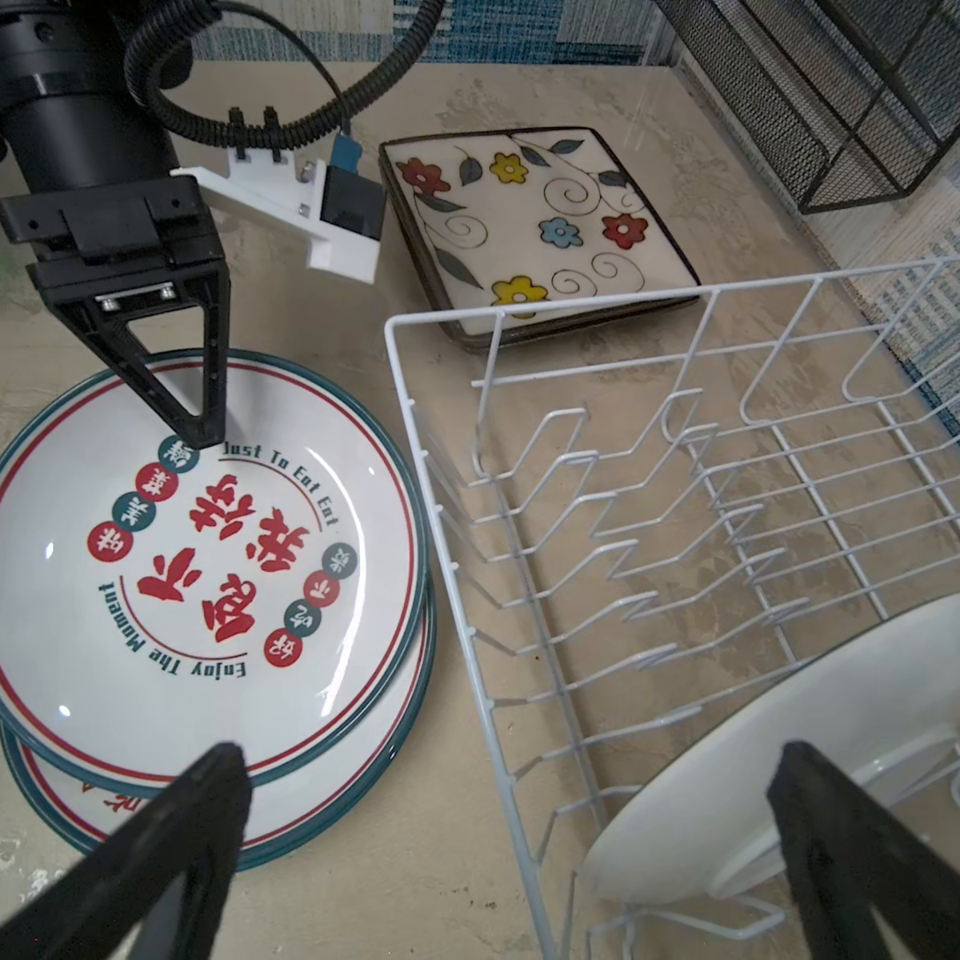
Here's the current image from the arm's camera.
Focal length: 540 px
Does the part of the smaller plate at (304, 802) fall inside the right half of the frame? No
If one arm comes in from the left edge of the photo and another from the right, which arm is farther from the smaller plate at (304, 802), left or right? Right
